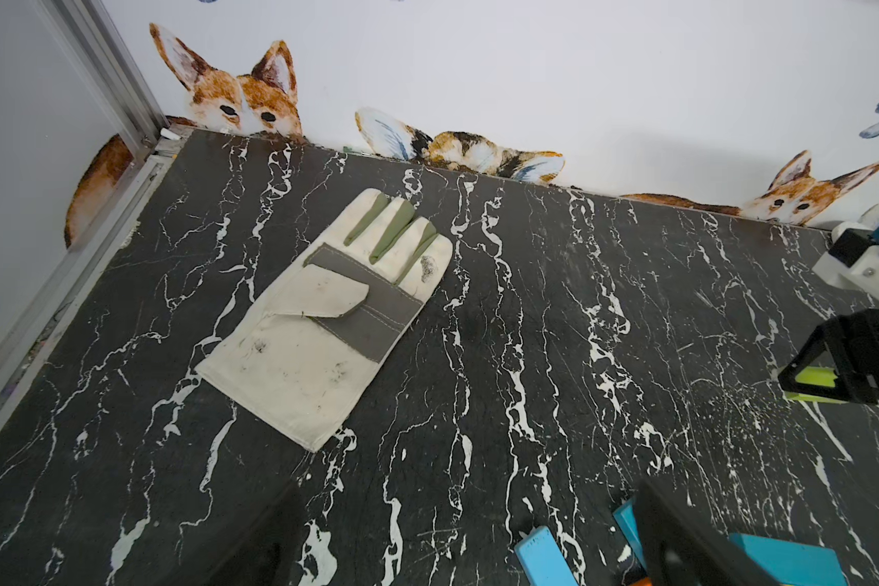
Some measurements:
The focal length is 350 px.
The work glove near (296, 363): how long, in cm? 24.1 cm.
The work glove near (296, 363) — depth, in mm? 302 mm.
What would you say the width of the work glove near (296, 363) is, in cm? 13.2 cm.
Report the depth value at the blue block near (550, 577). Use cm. 25.0 cm.
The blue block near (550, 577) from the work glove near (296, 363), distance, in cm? 25.5 cm.
